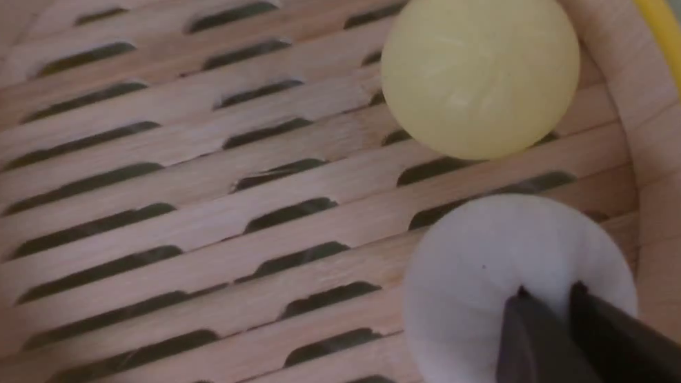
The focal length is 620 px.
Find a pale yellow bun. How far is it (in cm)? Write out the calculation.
Pixel: (481, 63)
Edge pixels: (381, 64), (580, 64)
Size in the image = 580 - 381 = 199 px
Real size: about 5.5 cm
Depth = focal length * real size / size in the image = 620 * 5.5 / 199 = 17.1 cm
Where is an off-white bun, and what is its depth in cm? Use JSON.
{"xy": [491, 264], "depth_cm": 11.8}
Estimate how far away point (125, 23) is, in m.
0.209
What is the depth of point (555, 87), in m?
0.171
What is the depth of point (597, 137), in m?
0.190
